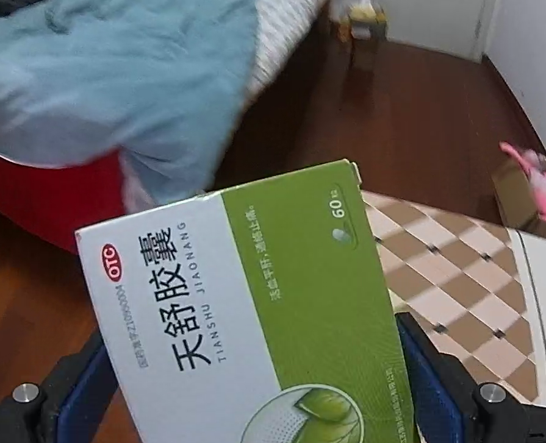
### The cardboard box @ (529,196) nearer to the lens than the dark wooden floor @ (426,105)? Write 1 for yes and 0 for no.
1

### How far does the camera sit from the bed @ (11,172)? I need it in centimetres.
71.0 cm.

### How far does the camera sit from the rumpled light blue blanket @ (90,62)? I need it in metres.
0.563 m.

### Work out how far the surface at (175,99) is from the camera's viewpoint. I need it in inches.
21.6 in.

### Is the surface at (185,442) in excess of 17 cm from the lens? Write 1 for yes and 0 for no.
0

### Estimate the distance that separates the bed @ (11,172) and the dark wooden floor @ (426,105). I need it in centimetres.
172.7 cm.

